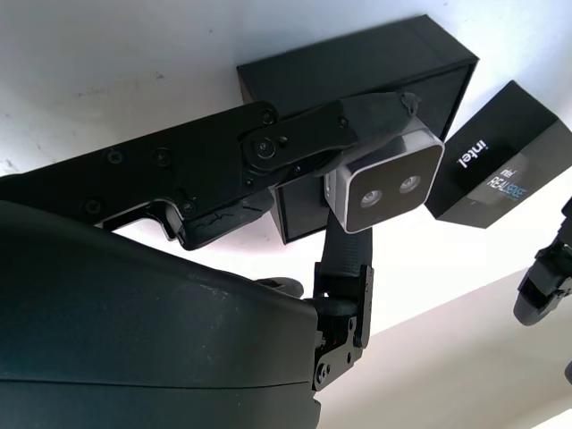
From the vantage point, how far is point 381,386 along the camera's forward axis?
0.80 meters

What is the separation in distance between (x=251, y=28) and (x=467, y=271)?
51.4cm

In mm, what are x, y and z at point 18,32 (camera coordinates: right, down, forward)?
(-83, -55, 105)

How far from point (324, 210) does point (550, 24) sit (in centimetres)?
15.8

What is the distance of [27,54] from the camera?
11.0 centimetres

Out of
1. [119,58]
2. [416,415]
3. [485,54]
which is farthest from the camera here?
[416,415]

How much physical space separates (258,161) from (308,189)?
71mm

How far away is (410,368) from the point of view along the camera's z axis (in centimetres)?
82.9

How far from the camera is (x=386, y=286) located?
439 mm

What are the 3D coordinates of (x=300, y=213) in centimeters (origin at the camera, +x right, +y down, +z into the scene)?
(0.3, -0.1, 16.5)

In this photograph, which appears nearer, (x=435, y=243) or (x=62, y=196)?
(x=62, y=196)

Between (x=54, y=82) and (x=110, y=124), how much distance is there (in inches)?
0.92

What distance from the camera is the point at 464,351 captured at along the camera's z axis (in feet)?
2.73

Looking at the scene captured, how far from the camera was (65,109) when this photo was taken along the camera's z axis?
0.417 feet

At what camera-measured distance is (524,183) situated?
0.799ft

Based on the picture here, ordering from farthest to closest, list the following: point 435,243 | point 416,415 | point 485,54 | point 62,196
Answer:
point 416,415 → point 435,243 → point 485,54 → point 62,196

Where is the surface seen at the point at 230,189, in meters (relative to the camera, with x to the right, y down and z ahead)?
(-0.015, -0.006, 0.083)

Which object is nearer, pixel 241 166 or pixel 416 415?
pixel 241 166

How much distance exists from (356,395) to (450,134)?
73.1 centimetres

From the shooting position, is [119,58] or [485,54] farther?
[485,54]

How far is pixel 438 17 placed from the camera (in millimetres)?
156

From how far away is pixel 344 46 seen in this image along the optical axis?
0.14 m

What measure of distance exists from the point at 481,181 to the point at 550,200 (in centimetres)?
27.5
